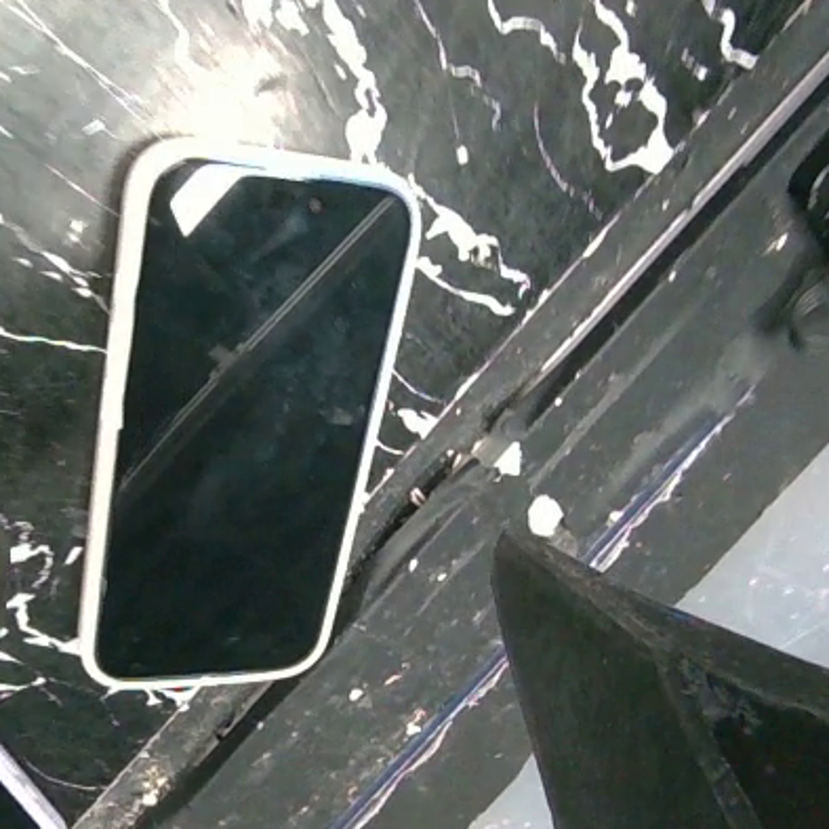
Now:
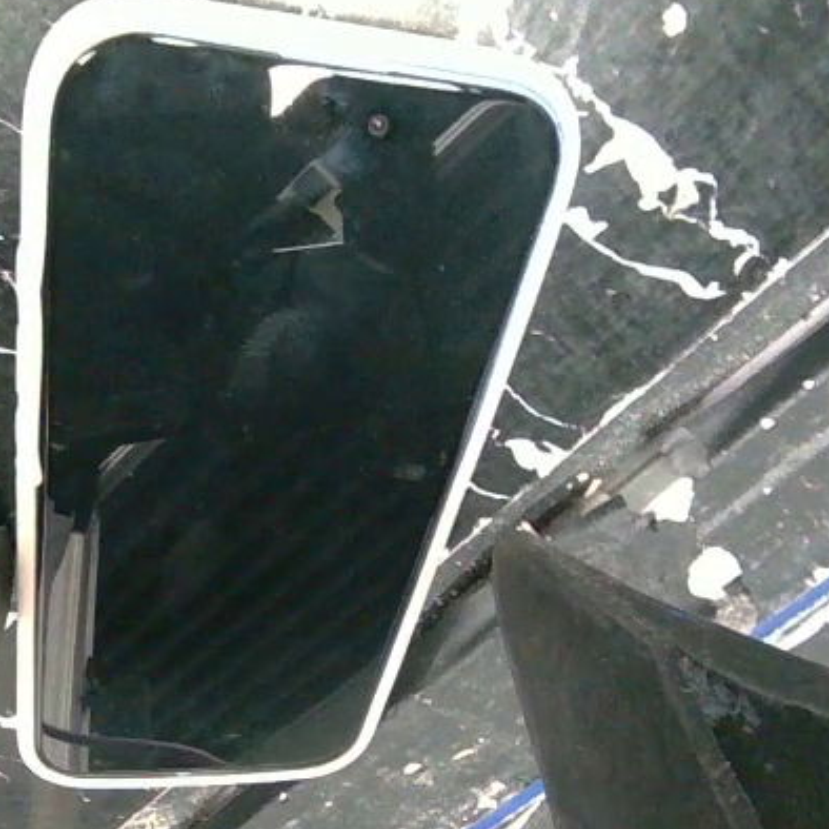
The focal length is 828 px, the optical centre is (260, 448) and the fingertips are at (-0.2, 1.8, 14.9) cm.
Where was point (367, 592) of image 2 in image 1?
[320, 514]
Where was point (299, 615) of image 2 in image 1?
[274, 541]
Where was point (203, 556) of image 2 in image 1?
[213, 491]
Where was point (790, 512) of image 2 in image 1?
[585, 467]
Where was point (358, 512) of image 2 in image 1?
[311, 455]
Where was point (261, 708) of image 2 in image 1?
[252, 613]
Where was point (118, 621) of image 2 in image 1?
[158, 541]
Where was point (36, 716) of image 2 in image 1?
[97, 626]
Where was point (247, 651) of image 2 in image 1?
[243, 564]
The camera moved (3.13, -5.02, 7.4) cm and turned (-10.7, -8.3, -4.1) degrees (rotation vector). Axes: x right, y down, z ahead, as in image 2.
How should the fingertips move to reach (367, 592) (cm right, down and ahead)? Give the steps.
Match in image 1: (320, 514)
Lens distortion: small
Without the rotation = (320, 514) rotated by (10.7, 8.3, 4.1) degrees = (444, 367)
Parallax in y = 367 - 592 = -225 px
Pixels from centre = 367 - 448 = -81 px
Depth = (focal length × move down - pixels from centre × move ahead) / parallax = (828 × (-5.02) - (-81) × 7.4) / (-225) = (-4156.56 - (-599.4)) / (-225) = -3557.16 / (-225) = 15.8 cm
Right of the camera = (x - centre x) × depth / focal length = (367 - 260) × 15.8 / 828 = 2.0 cm
Down from the camera = (y - centre y) × depth / focal length = (592 - 448) × 15.8 / 828 = 2.7 cm
Offset = (right, down, depth) - fingertips = (2.0, 2.7, 15.8) - (-0.2, 1.8, 14.9) = (2.2, 0.9, 0.9) cm
Would closing now pinch that exact spot? maybe
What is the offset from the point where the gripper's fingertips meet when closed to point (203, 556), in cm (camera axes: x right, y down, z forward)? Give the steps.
Match in image 1: (213, 491)
Lens distortion: small
Without the rotation = (213, 491) rotated by (10.7, 8.3, 4.1) degrees = (336, 336)
Parallax in y = 336 - 556 = -220 px
Pixels from centre = 336 - 448 = -112 px
Depth = (focal length × move down - pixels from centre × move ahead) / parallax = (828 × (-5.02) - (-112) × 7.4) / (-220) = (-4156.56 - (-828.8)) / (-220) = -3327.76 / (-220) = 15.1 cm
Right of the camera = (x - centre x) × depth / focal length = (203 - 260) × 15.1 / 828 = -1.0 cm
Down from the camera = (y - centre y) × depth / focal length = (556 - 448) × 15.1 / 828 = 2.0 cm
Offset = (right, down, depth) - fingertips = (-1.0, 2.0, 15.1) - (-0.2, 1.8, 14.9) = (-0.8, 0.2, 0.2) cm
Would closing now pinch that exact spot? yes
